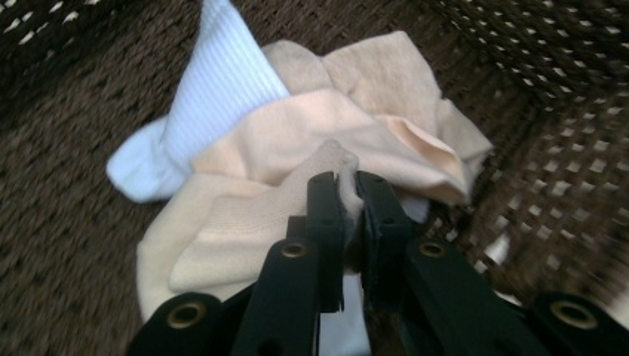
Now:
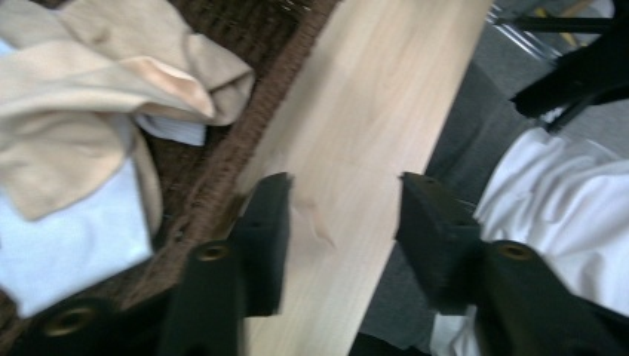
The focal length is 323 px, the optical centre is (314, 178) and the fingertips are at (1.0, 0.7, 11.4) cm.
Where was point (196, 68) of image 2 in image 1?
[442, 137]
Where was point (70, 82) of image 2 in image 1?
[351, 139]
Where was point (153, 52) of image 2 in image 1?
[405, 113]
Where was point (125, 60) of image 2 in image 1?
[375, 116]
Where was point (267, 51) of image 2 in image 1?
[497, 126]
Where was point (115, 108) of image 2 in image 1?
[410, 181]
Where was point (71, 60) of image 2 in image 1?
[339, 112]
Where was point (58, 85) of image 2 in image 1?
[344, 142]
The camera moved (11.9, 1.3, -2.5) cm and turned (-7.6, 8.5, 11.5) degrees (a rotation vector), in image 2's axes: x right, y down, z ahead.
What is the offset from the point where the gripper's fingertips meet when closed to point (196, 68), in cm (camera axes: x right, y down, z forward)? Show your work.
In image 1: (442, 137)
Lens distortion: small
Without the rotation = (442, 137) rotated by (7.6, -8.5, -11.5) degrees = (378, 76)
Shift in x = 378 - 196 = 182 px
Pixels from centre = 378 - 314 = 64 px
Depth = (focal length · move right - pixels from centre · move ahead) / shift = (323 · 11.9 - 64 · (-2.5)) / 182 = (3843.7 - (-160)) / 182 = 4003.7 / 182 = 22.0 cm
Right of the camera = (x - centre x) · depth / focal length = (196 - 314) · 22.0 / 323 = -8.0 cm
Down from the camera = (y - centre y) · depth / focal length = (68 - 178) · 22.0 / 323 = -7.5 cm
Offset = (right, down, depth) - fingertips = (-8.0, -7.5, 22.0) - (1.0, 0.7, 11.4) = (-9.0, -8.2, 10.6) cm
If I closed now, would that point be between the fingertips? no
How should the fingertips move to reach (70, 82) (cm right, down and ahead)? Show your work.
In image 1: (351, 139)
Lens distortion: small
Without the rotation = (351, 139) rotated by (7.6, -8.5, -11.5) degrees = (290, 93)
Shift in x = 290 - 70 = 220 px
Pixels from centre = 290 - 314 = -24 px
Depth = (focal length · move right - pixels from centre · move ahead) / shift = (323 · 11.9 - (-24) · (-2.5)) / 220 = (3843.7 - 60) / 220 = 3783.7 / 220 = 17.2 cm
Right of the camera ≈ -13.2 cm
Down from the camera ≈ -5.2 cm
Offset = (right, down, depth) - fingertips = (-13.2, -5.2, 17.2) - (1.0, 0.7, 11.4) = (-14.2, -5.9, 5.8) cm
If I closed now, would that point be between the fingertips? no
